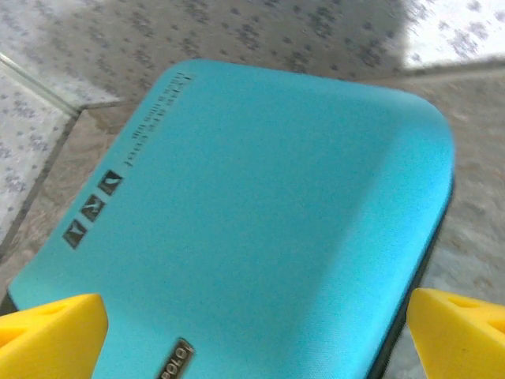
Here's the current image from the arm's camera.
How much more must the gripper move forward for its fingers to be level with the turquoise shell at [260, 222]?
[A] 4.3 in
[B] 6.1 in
A

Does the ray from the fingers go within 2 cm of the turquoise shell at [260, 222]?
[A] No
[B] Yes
A

